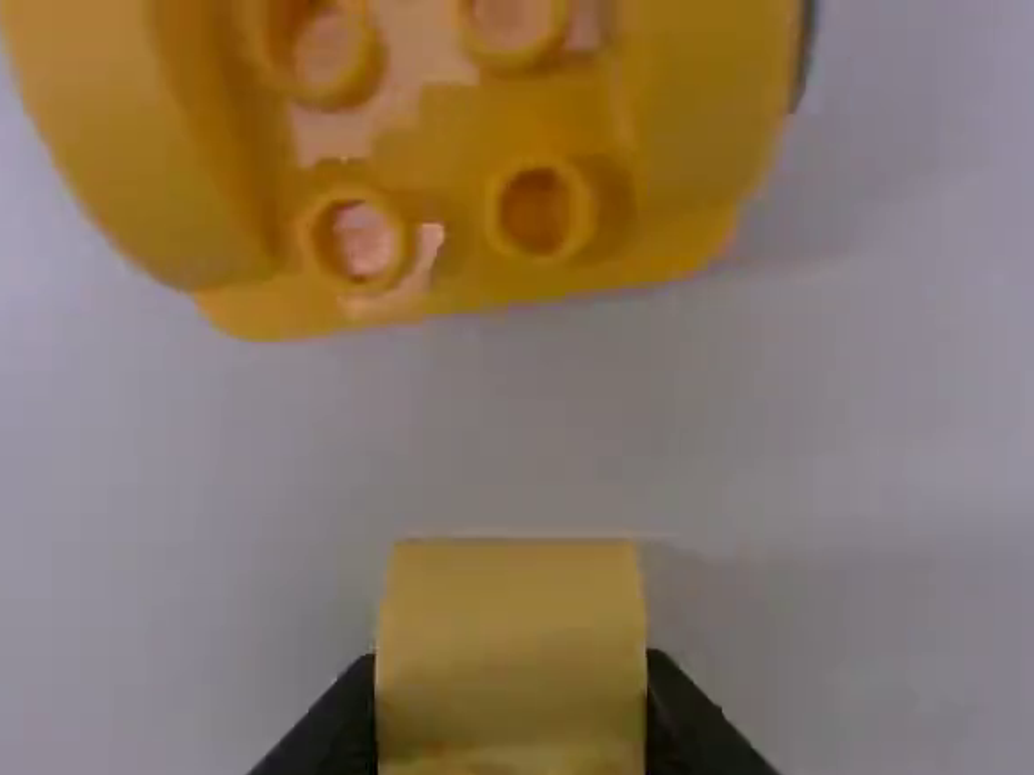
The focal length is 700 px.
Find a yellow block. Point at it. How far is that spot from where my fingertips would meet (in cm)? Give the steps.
Where the fingertips would meet: pixel (515, 691), depth ~ 9.5 cm
Yellow block: pixel (512, 608), depth ~ 8.2 cm
Forward = object depth - fingertip depth = 8.2 - 9.5 = -1.3 cm
Right of the fingertips ~ 0.0 cm
Down from the fingertips ~ -1.5 cm
Distance = sqrt(forward**2 + right**2 + down**2) = sqrt((-1.3)**2 + 0.0**2 + (-1.5)**2) = 2.0 cm
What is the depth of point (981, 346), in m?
0.083
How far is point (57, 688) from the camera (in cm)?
10.7
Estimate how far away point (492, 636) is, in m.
0.080
